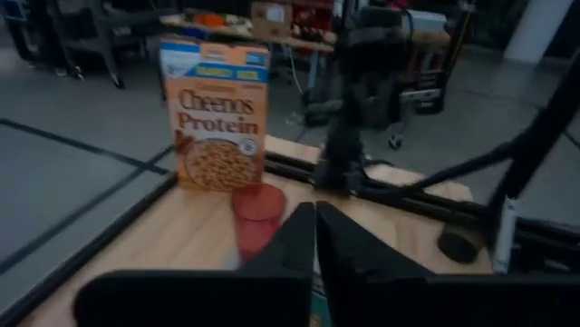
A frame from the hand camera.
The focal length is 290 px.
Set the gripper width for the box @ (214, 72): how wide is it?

Approximately 19.7 centimetres.

